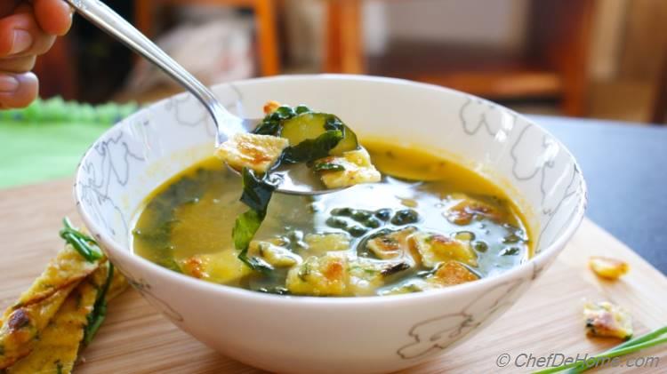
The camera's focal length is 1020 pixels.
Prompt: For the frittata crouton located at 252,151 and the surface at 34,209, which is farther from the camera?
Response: The surface at 34,209

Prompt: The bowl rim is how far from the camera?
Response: 293 mm

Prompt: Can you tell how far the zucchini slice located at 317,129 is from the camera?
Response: 389 mm

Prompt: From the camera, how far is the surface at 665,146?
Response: 518 mm

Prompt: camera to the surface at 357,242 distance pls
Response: 375 mm

